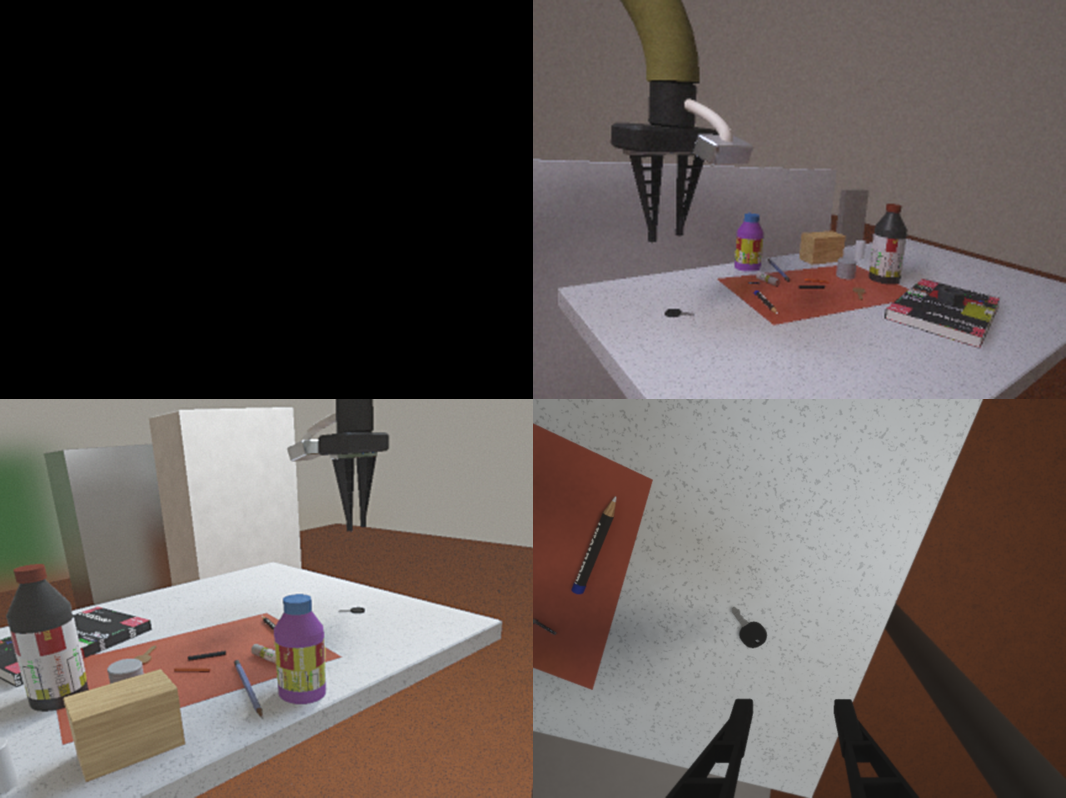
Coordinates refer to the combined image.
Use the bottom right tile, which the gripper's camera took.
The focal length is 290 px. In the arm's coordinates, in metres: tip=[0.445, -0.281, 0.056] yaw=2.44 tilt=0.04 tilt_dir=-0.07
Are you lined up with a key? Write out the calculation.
Key: pixel (750, 631)
Going straight down, the gripper lands at: (798, 612)
Error right in the image ≈ -0.042 m
Error up in the image ≈ -0.017 m
Image right, in the arm's axes = (cos(yaw), sin(yaw)) = (cos(2.44), sin(2.44)) = (-0.764, 0.645)
Image up, in the arm's axes = (-sin(yaw), cos(yaw)) = (-0.645, -0.764)
Move = error right * image right + error up * image up = -0.042 * (-0.764, 0.645) + (-0.017) * (-0.645, -0.764) = (0.043, -0.014) m
Target = tip + move = (0.445, -0.281) + (0.043, -0.014) = (0.488, -0.295) m
Length of the move = sqrt(0.043^2 + (-0.014)^2) = 0.045 m
Lined up (within 0.02 m)? 0.045 >= 0.02, so no
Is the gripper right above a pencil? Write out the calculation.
Pencil: pixel (595, 549)
Going straight down, the gripper lands at: (798, 612)
Error right in the image ≈ -0.162 m
Error up in the image ≈ 0.053 m
Image right, in the arm's axes = (cos(yaw), sin(yaw)) = (cos(2.44), sin(2.44)) = (-0.764, 0.645)
Image up, in the arm's axes = (-sin(yaw), cos(yaw)) = (-0.645, -0.764)
Move = error right * image right + error up * image up = -0.162 * (-0.764, 0.645) + 0.053 * (-0.645, -0.764) = (0.090, -0.145) m
Target = tip + move = (0.445, -0.281) + (0.090, -0.145) = (0.535, -0.426) m
Length of the move = sqrt(0.090^2 + (-0.145)^2) = 0.171 m
Lined up (within 0.02 m)? 0.171 >= 0.02, so no
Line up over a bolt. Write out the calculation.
Bolt: pixel (543, 627)
Going straight down, the gripper lands at: (798, 612)
Error right in the image ≈ -0.224 m
Error up in the image ≈ -0.017 m
Image right, in the arm's axes = (cos(yaw), sin(yaw)) = (cos(2.44), sin(2.44)) = (-0.764, 0.645)
Image up, in the arm's axes = (-sin(yaw), cos(yaw)) = (-0.645, -0.764)
Move = error right * image right + error up * image up = -0.224 * (-0.764, 0.645) + (-0.017) * (-0.645, -0.764) = (0.182, -0.131) m
Target = tip + move = (0.445, -0.281) + (0.182, -0.131) = (0.627, -0.412) m
Length of the move = sqrt(0.182^2 + (-0.131)^2) = 0.224 m
Already lined up (within 0.02 m)? 0.224 >= 0.02, so no
